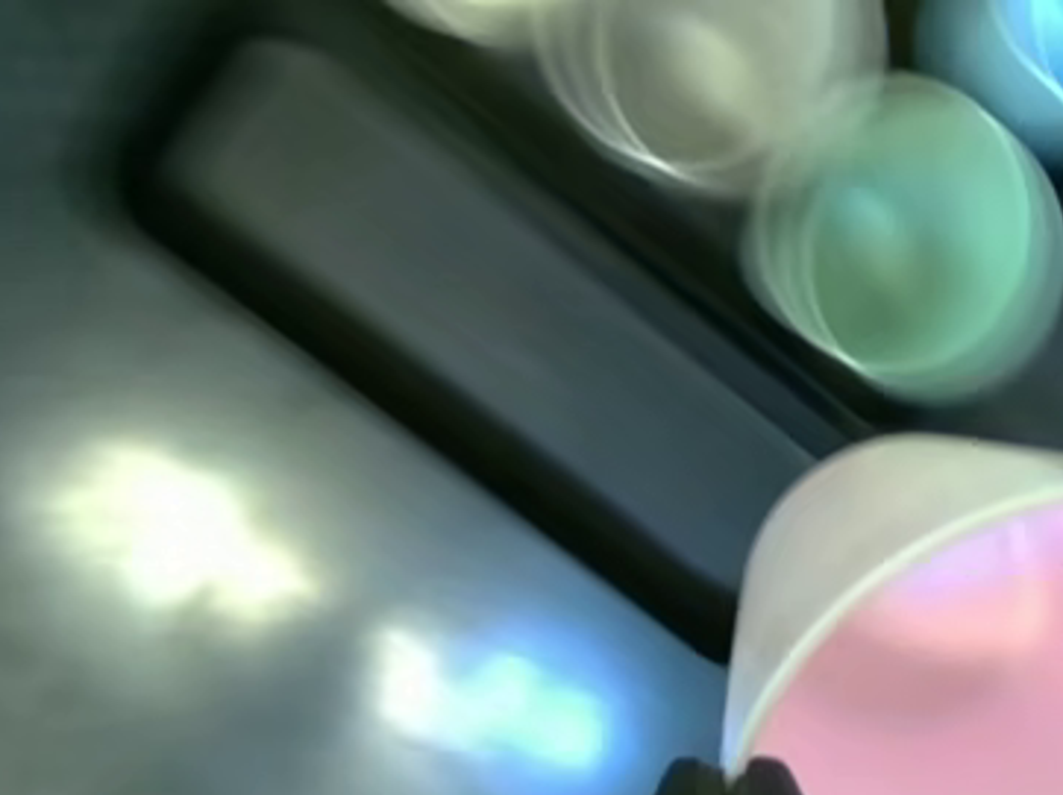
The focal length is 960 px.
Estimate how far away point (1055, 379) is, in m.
0.358
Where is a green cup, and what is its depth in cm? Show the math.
Position in the image: (908, 239)
Endpoints: (835, 355), (1001, 124)
Apparent size = √((1001 − 835)² + (355 − 124)²) = 284 px
Real size ≈ 9.3 cm
Distance = focal length × real size ÷ apparent size = 960 × 9.3 ÷ 284 = 31.4 cm
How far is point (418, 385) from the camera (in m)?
0.326
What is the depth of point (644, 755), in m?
0.362
